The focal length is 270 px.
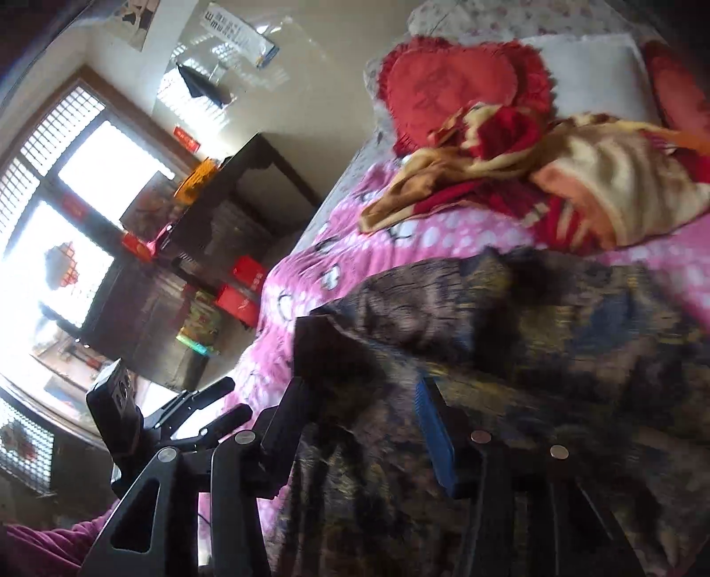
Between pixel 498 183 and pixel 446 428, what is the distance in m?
0.224

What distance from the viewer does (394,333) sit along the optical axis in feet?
0.702

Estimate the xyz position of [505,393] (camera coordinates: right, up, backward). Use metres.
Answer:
(0.089, -0.048, -0.142)

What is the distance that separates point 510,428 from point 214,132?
2111mm

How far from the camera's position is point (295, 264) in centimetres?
42.2

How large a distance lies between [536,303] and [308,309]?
0.855 feet

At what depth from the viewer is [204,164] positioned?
1.206 metres

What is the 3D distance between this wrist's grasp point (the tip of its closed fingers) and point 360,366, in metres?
0.101

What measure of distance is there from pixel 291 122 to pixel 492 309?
4.972 feet

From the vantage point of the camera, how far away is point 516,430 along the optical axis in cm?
12.9

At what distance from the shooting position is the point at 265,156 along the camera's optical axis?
1.381 m

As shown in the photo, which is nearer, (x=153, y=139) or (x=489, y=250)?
(x=489, y=250)

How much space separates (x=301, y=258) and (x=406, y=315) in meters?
0.276

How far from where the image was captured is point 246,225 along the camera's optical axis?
2104 mm

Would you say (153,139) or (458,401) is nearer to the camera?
(458,401)

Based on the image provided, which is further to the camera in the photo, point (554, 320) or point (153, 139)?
point (153, 139)

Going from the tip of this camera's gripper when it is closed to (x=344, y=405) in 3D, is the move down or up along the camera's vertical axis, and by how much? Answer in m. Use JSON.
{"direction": "down", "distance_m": 0.045}

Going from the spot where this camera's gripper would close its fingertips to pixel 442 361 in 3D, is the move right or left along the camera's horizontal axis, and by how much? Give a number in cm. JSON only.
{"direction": "right", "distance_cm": 5.7}

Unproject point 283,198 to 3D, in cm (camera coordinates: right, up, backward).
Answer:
(-52.4, 82.2, -179.4)

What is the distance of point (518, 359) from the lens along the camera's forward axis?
15.1 centimetres

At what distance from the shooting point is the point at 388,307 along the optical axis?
225mm

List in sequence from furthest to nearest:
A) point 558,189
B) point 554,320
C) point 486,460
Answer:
point 558,189
point 554,320
point 486,460

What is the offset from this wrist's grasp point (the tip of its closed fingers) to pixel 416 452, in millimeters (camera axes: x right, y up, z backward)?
(42, -62, -44)

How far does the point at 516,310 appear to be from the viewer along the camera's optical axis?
0.154 metres

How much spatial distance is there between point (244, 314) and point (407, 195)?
1.427m

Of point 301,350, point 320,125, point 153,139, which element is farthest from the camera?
point 153,139

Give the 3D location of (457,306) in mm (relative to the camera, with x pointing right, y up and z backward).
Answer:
(68, 4, -175)
